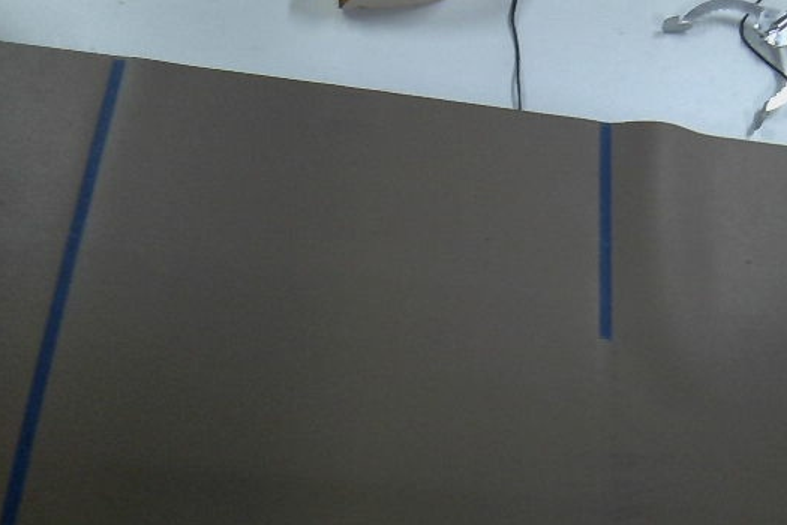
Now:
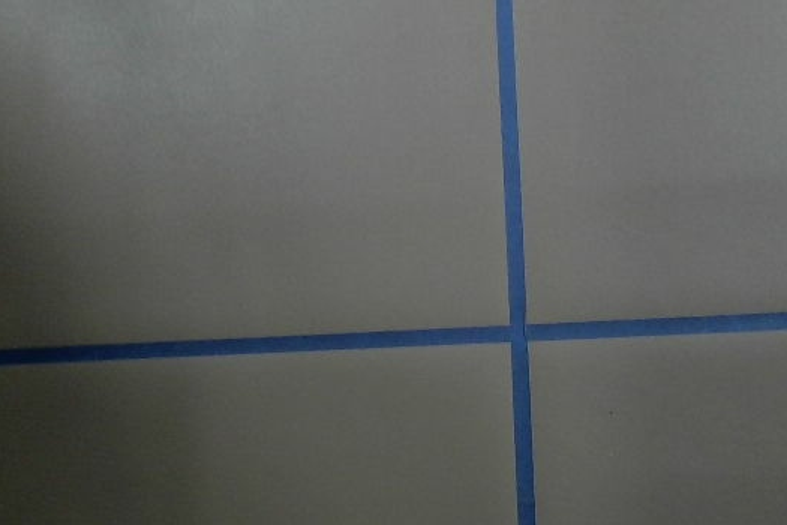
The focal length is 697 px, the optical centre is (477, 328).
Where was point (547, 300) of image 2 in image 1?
out of view
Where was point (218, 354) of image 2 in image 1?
out of view
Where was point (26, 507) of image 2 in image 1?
out of view
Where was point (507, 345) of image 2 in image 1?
out of view
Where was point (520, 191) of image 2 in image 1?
[32, 454]
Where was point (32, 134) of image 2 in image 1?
out of view
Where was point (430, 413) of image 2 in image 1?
out of view
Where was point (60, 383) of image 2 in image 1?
out of view
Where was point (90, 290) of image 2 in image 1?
out of view
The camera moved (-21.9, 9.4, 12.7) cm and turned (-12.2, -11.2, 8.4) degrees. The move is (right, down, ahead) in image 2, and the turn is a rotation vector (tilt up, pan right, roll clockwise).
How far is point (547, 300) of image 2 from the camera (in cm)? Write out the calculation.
Same point in image 1: out of view, so can't triangulate
Estimated depth ≈ 39.4 cm
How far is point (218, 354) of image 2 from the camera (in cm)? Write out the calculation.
Same point in image 1: out of view, so can't triangulate
Estimated depth ≈ 41.2 cm
